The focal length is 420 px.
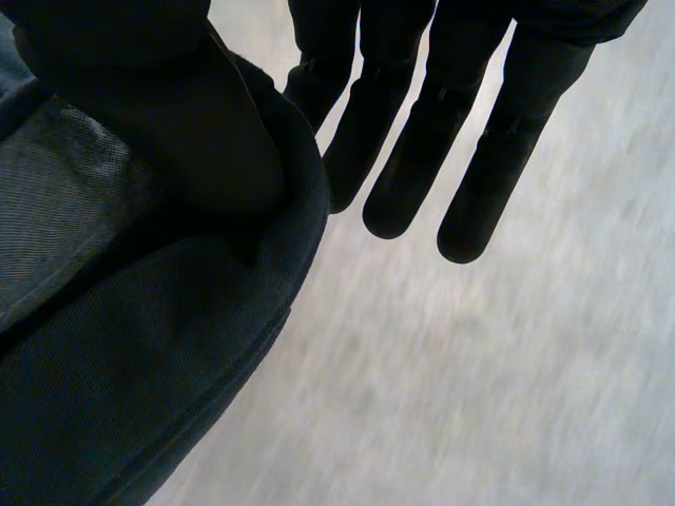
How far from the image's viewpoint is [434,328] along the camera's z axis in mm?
663

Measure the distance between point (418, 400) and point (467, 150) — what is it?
1.439 ft

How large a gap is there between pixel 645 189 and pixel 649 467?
0.421 metres

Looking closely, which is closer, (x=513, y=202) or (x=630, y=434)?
(x=630, y=434)

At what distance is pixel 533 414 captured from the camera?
603 millimetres

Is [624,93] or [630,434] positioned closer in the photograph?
[630,434]

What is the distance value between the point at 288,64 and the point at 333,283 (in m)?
0.481

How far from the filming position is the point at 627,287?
0.635 meters

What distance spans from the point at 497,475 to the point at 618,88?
2.265ft

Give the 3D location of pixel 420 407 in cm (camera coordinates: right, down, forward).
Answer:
(13.1, 24.0, 63.1)

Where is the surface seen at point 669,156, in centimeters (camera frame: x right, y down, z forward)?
(55.9, -15.5, 68.6)

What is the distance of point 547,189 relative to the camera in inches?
27.66

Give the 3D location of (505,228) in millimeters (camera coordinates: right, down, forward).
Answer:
(287, -36, 694)

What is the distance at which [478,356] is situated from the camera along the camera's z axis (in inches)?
25.17

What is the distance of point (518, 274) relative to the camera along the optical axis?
2.189 ft

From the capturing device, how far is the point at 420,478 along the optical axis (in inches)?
23.68

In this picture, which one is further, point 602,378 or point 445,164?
point 445,164

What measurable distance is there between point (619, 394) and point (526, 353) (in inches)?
5.27

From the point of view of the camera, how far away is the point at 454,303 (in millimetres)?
670

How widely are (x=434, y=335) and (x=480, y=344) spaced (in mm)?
71

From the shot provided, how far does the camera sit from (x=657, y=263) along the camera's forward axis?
0.638 meters
